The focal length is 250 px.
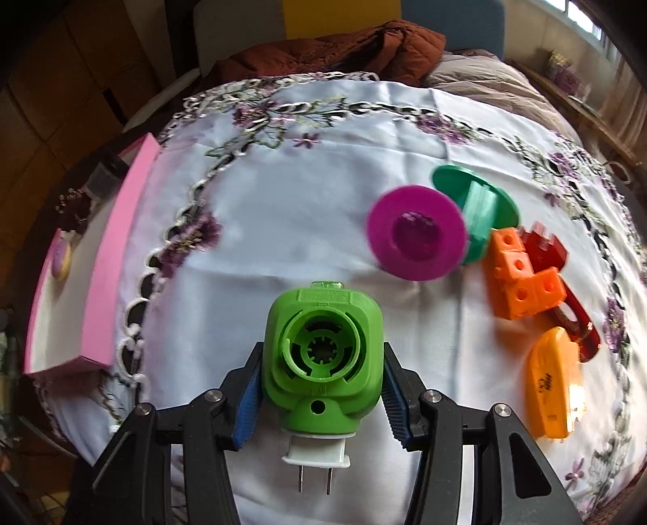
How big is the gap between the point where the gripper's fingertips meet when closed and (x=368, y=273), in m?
0.053

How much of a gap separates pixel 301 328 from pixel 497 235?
140 mm

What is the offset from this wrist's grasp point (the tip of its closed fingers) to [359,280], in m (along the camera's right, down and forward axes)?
(0.021, -0.037, 0.016)

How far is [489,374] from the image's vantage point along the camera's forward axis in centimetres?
11.2

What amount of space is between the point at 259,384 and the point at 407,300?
9.2cm

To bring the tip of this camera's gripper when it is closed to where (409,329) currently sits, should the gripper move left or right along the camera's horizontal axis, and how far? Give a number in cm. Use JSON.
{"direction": "right", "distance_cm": 4.7}

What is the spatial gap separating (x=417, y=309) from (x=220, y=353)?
11.5cm

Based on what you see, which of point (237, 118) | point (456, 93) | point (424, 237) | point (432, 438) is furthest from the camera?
point (456, 93)

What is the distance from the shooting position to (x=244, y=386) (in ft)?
0.268

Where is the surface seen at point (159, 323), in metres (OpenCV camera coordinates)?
(-0.109, 0.028, 0.141)

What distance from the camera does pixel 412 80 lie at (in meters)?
0.375

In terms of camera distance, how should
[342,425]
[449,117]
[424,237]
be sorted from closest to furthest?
[342,425], [424,237], [449,117]

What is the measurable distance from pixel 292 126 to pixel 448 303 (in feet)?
0.731

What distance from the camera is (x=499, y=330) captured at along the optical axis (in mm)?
123

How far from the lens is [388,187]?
0.176 metres

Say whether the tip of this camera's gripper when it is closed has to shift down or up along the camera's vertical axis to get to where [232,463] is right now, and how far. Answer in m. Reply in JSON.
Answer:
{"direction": "down", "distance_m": 0.061}

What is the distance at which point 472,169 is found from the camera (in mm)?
183

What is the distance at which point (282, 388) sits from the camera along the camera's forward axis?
82 millimetres

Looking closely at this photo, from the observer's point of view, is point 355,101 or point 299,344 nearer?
point 299,344

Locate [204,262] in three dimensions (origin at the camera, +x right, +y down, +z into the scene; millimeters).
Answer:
(-80, -13, 156)

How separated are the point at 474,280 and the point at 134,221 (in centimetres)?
29.6

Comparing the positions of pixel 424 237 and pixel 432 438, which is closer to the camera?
pixel 432 438

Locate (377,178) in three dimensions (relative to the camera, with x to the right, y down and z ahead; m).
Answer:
(0.044, -0.082, 0.181)

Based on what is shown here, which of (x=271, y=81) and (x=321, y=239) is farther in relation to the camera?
(x=271, y=81)

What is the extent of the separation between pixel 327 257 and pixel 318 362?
3.11 inches

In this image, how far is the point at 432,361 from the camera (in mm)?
120

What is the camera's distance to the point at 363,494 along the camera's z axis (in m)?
0.091
